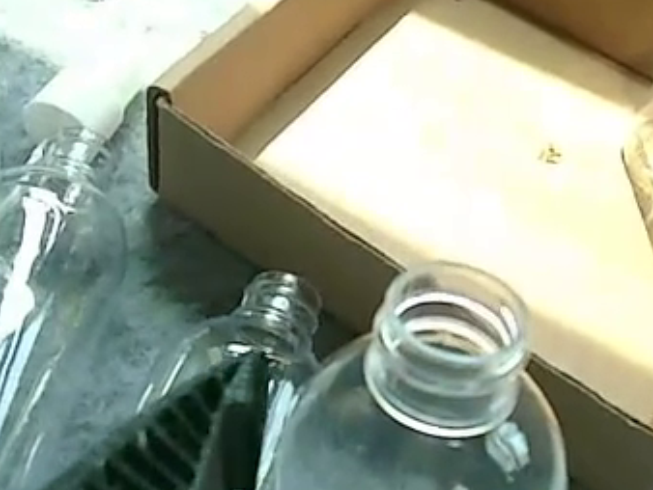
pixel (87,305) behind pixel (418,462) (depth) ... 10.4 cm
depth at pixel (466,108) ... 27.7 cm
pixel (418,462) ↔ pixel (87,305) distance ... 12.7 cm
nearest pick (pixel (478,384), pixel (557,107)) ... pixel (478,384)
pixel (236,134) depth value ... 25.1 cm
pixel (495,402) depth from viewpoint ... 11.1 cm
pixel (478,384) distance from pixel (495,402) ... 0.5 cm
